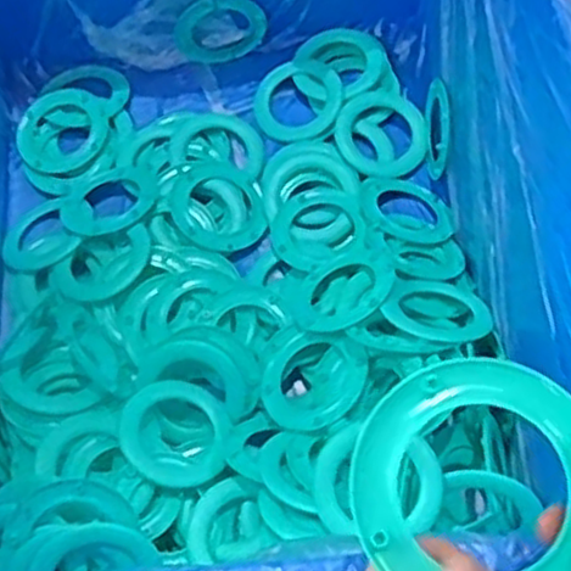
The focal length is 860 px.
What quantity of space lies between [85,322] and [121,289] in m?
0.048

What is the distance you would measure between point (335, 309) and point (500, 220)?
180 mm

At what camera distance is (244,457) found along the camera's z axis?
76.3 cm

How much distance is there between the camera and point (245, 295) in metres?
0.869

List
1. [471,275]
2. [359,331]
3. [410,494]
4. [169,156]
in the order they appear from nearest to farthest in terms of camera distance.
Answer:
[410,494]
[359,331]
[471,275]
[169,156]

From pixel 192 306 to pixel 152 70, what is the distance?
34.3 cm

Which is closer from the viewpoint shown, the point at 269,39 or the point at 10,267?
the point at 10,267

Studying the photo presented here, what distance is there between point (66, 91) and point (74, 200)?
0.528ft

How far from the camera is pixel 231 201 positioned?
0.924m

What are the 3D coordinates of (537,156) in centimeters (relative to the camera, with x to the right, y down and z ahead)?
(18.9, -9.7, 63.8)

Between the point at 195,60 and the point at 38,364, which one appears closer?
the point at 38,364

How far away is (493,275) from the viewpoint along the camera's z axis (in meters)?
0.784

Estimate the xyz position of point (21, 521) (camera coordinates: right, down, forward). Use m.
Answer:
(-0.211, 0.189, 0.691)

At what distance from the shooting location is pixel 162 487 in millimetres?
771

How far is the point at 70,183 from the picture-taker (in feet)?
3.166

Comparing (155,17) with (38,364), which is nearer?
(38,364)

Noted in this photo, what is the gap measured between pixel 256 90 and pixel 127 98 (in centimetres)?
15.2

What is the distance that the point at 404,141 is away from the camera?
962mm

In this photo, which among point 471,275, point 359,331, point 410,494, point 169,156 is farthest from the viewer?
point 169,156

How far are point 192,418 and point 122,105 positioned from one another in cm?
39.2

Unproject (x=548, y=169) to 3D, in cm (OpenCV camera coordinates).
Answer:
(19.1, -8.4, 61.8)

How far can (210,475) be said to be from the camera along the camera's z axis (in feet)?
2.522

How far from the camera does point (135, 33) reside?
1006 mm
